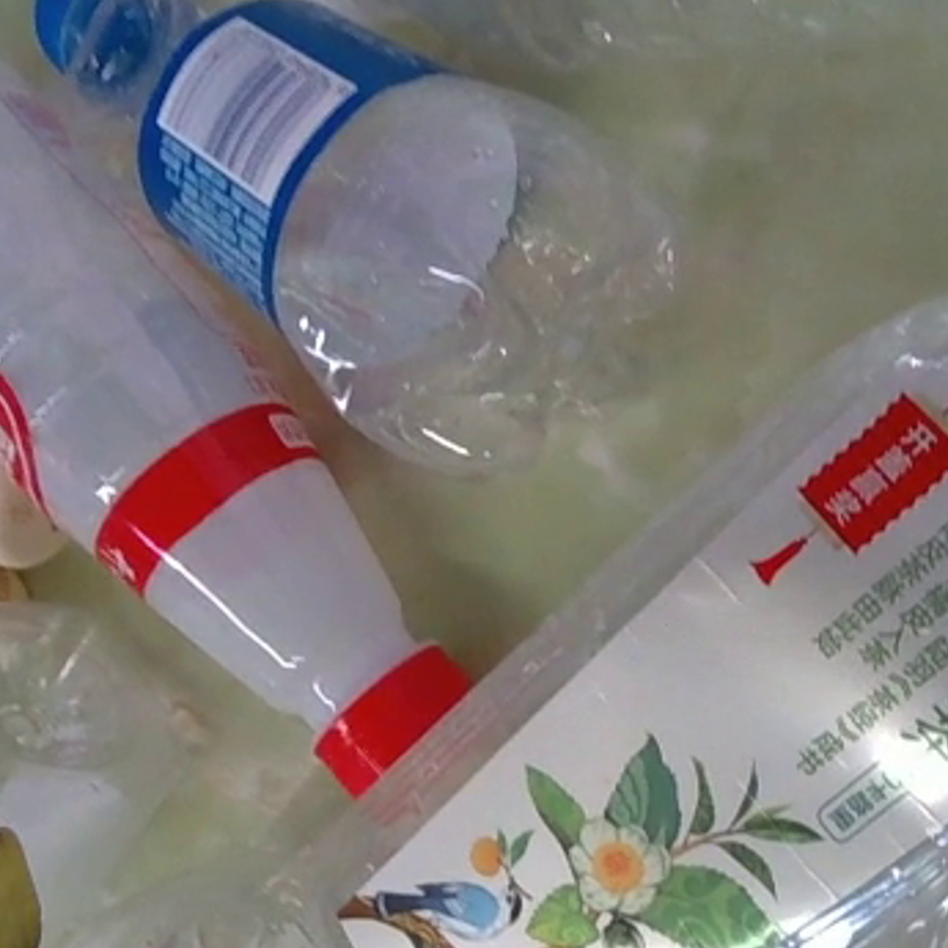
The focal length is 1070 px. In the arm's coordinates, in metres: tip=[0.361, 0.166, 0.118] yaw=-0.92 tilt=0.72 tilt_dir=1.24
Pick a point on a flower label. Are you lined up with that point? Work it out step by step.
Flower label: at (809, 669)
Going straight down, the gripper lands at: (716, 786)
Error right in the image ≈ 0.012 m
Error up in the image ≈ 0.015 m
Image right, in the arm's axes = (cos(yaw), sin(yaw)) = (cos(-0.92), sin(-0.92)) = (0.606, -0.796)
Image up, in the arm's axes = (-sin(yaw), cos(yaw)) = (0.796, 0.606)
Move = error right × image right + error up × image up = 0.012 × (0.606, -0.796) + 0.015 × (0.796, 0.606) = (0.019, 0.000) m
Target = tip + move = (0.361, 0.166) + (0.019, 0.000) = (0.380, 0.166) m
Length of the move = √(0.019² + 0.000²) = 0.019 m
Lined up (within 0.02 m)? 0.019 < 0.02, so yes
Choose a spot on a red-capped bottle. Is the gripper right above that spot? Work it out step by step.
Red-capped bottle: at (179, 479)
Going straight down, the gripper lands at: (716, 786)
Error right in the image ≈ -0.106 m
Error up in the image ≈ 0.048 m
Image right, in the arm's axes = (cos(yaw), sin(yaw)) = (cos(-0.92), sin(-0.92)) = (0.606, -0.796)
Image up, in the arm's axes = (-sin(yaw), cos(yaw)) = (0.796, 0.606)
Move = error right × image right + error up × image up = -0.106 × (0.606, -0.796) + 0.048 × (0.796, 0.606) = (-0.026, 0.113) m
Target = tip + move = (0.361, 0.166) + (-0.026, 0.113) = (0.335, 0.279) m
Length of the move = √((-0.026)² + 0.113²) = 0.116 m
Lined up (within 0.02 m)? 0.116 ≥ 0.02, so no
